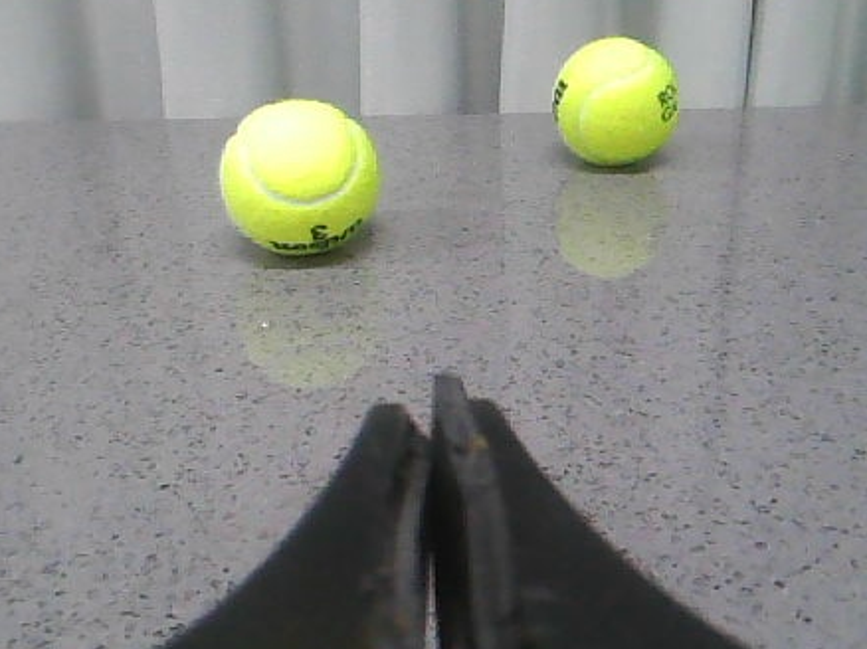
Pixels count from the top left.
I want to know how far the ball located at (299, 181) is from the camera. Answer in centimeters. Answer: 40.2 centimetres
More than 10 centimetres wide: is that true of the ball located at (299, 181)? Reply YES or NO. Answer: NO
